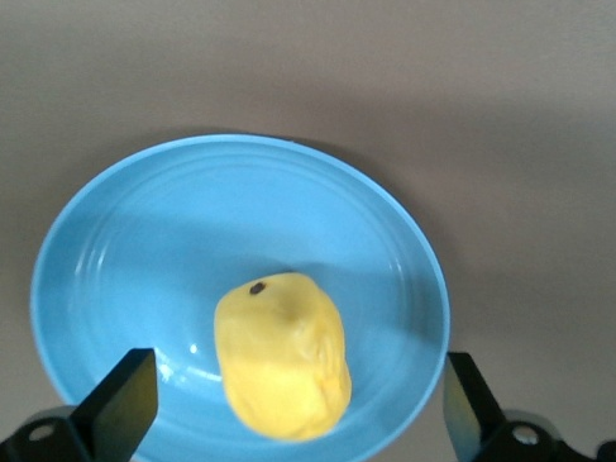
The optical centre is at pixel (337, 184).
Q1. where is the potato relative to the camera? answer as x, y, z in m, using x right, y down, z forward.
A1. (-0.023, 0.075, 0.209)

